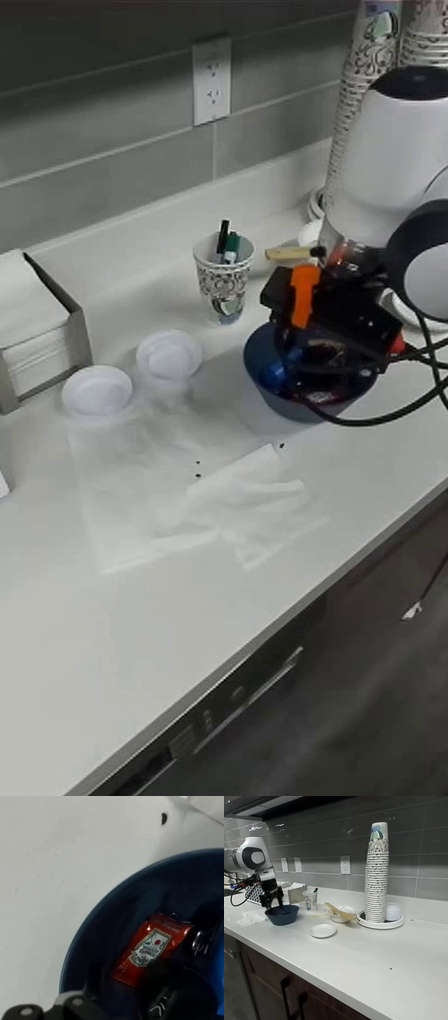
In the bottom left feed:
What would a ruler say the red ketchup packet at (149, 949) is, lengthwise?
A. 0.9 cm B. 6.4 cm C. 1.7 cm D. 3.3 cm
-> B
Find the true width of the red ketchup packet at (149, 949).
A. 4.2 cm B. 2.5 cm C. 7.0 cm
-> B
what depth is the red ketchup packet at (149, 949) at
A. 74.4 cm B. 48.9 cm C. 21.1 cm D. 32.1 cm
-> C
